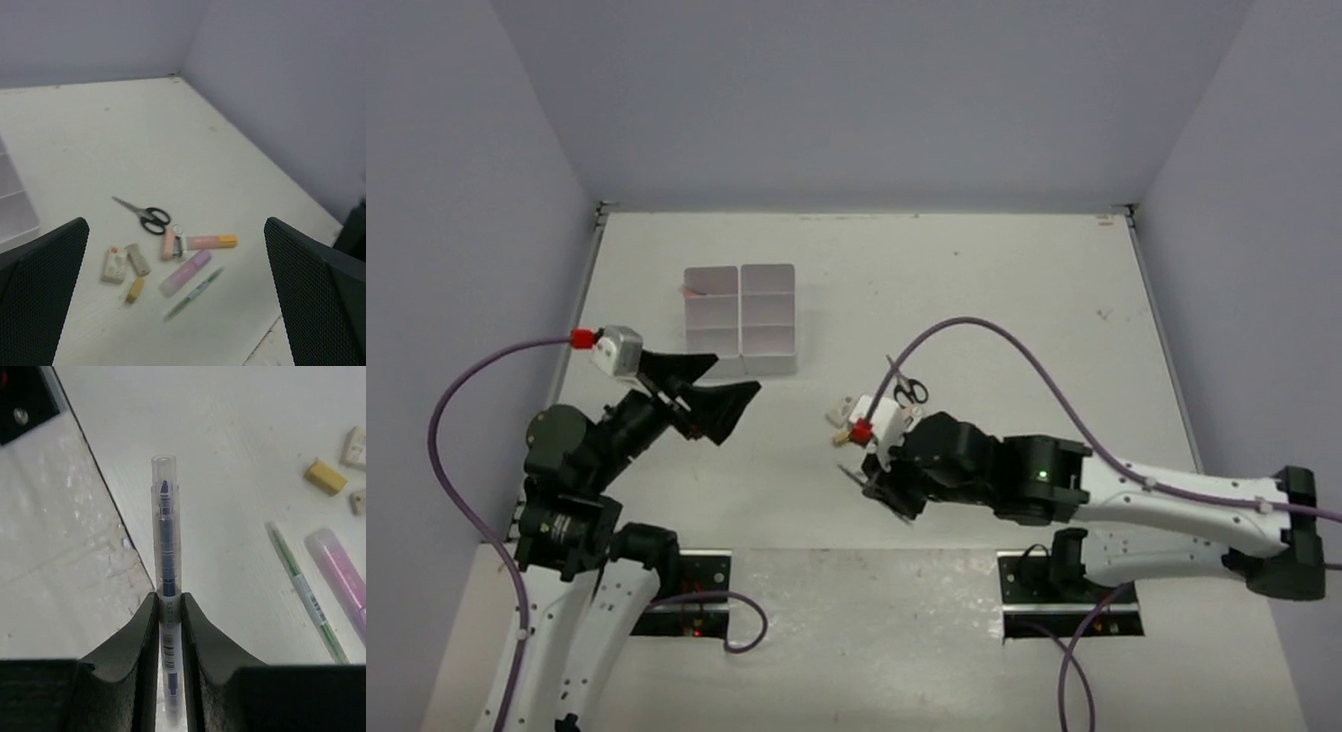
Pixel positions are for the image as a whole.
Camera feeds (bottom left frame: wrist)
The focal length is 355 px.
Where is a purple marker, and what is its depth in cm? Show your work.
Location: (353, 591)
Edge pixels: (339, 601), (365, 585)
Span in pixels = √((365 − 339)² + (601 − 585)²) = 31 px
Actual span ≈ 2.5 cm
Distance = focal length × actual span / span in pixels = 355 × 2.5 / 31 = 28.6 cm
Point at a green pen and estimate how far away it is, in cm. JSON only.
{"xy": [308, 593], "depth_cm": 31.3}
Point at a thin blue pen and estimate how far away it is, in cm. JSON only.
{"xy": [166, 532], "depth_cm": 11.8}
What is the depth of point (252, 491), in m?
0.33
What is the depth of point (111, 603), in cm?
33.1
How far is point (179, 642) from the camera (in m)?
0.14
